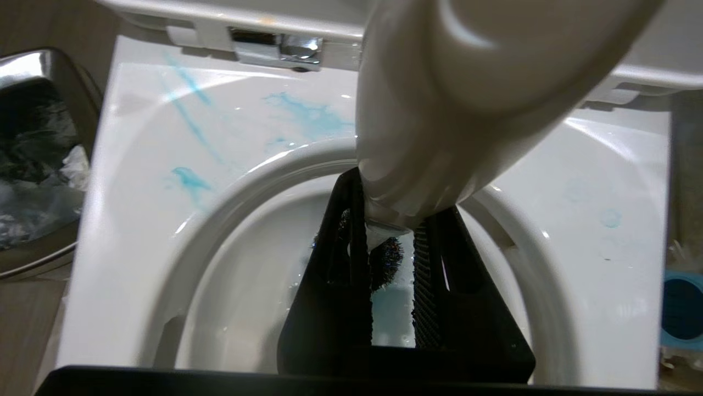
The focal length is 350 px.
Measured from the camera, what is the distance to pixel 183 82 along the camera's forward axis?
0.782ft

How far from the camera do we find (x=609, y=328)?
0.23 metres

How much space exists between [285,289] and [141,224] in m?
0.16

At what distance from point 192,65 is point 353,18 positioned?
0.12 m

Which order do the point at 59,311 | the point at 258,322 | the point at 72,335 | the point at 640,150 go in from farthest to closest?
the point at 59,311, the point at 258,322, the point at 640,150, the point at 72,335

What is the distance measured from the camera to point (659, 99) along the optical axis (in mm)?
252

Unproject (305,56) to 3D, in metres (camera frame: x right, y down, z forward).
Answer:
(-0.031, -0.093, 0.233)

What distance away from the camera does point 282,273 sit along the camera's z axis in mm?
343

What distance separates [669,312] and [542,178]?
1.359ft

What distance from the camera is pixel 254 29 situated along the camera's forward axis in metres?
0.21

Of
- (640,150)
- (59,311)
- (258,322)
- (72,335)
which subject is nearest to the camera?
(72,335)

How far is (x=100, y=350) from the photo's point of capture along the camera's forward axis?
20.7 cm

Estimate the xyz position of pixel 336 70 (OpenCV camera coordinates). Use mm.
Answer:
(-11, -87, 245)

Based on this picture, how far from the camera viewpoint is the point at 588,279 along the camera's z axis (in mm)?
231

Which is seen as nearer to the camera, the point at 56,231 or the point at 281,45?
the point at 281,45

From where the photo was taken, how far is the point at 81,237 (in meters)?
0.22

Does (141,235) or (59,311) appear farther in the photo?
(59,311)

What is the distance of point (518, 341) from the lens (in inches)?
2.82

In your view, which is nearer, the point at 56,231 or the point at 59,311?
the point at 56,231

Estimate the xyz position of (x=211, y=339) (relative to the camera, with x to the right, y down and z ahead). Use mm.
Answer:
(-117, 117, 291)

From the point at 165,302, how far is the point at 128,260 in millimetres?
35

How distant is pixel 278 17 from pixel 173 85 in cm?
8.9

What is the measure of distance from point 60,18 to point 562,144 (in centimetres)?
68.0
